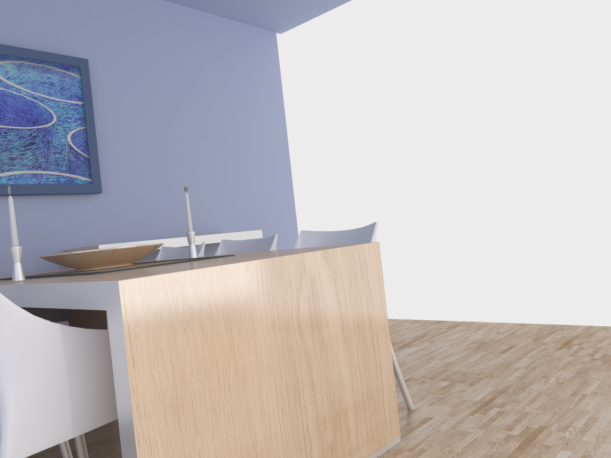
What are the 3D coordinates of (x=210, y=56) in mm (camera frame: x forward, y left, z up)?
(4408, 788, 1439)

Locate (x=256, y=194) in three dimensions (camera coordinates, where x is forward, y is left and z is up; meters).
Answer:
(4.65, 0.43, 0.31)

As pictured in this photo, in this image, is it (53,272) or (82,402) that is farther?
(53,272)

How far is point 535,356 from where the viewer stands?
279 cm

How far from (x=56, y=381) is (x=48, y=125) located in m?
2.56

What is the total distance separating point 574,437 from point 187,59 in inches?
145

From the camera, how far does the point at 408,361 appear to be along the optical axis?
2.97 m

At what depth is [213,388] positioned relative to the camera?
1317 millimetres

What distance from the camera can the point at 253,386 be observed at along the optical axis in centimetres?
141

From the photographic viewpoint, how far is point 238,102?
459cm

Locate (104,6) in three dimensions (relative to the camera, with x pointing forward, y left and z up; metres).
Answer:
(3.74, 1.42, 1.58)

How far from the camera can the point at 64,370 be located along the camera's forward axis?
1.21m

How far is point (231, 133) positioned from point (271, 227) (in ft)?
2.92

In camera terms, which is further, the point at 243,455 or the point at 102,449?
the point at 102,449

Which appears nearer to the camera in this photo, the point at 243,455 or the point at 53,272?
the point at 243,455

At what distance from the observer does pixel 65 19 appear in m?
3.52

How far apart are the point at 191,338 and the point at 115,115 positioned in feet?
9.43

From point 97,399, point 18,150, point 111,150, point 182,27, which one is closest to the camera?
point 97,399

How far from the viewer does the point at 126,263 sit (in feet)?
7.21

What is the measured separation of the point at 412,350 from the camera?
320cm

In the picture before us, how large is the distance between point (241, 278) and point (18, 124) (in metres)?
2.48

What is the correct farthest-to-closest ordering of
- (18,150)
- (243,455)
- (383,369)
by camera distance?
1. (18,150)
2. (383,369)
3. (243,455)

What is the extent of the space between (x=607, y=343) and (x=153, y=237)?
298 centimetres
